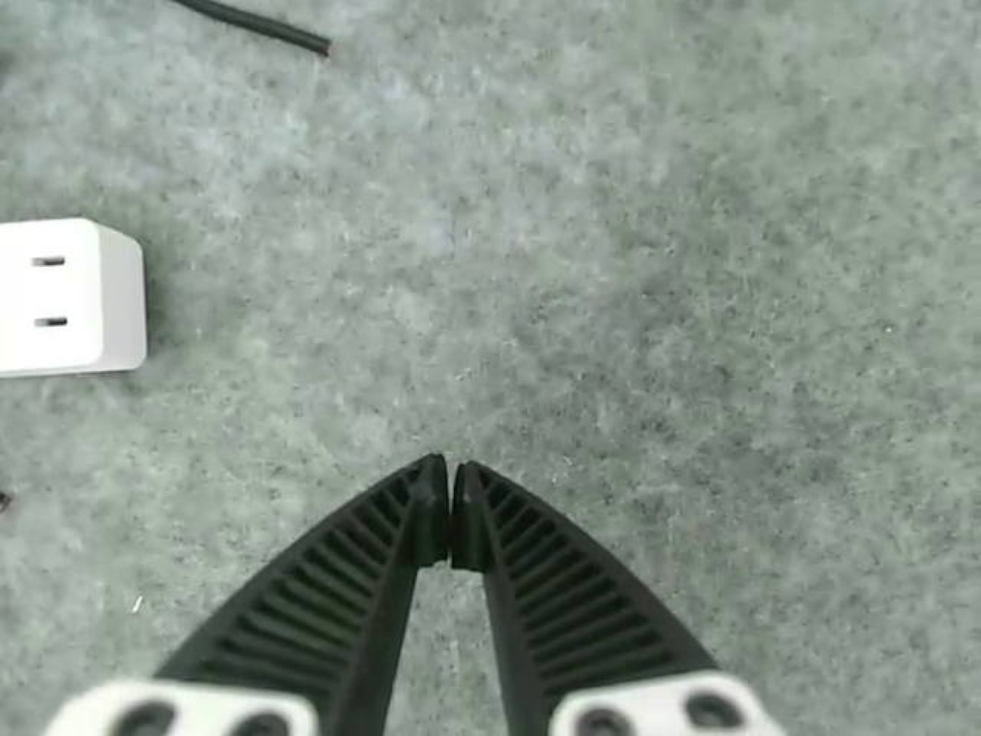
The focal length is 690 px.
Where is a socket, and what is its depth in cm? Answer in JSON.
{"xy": [69, 299], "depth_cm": 13.6}
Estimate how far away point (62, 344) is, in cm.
13.6
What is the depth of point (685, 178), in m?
0.163
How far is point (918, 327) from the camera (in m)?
0.164
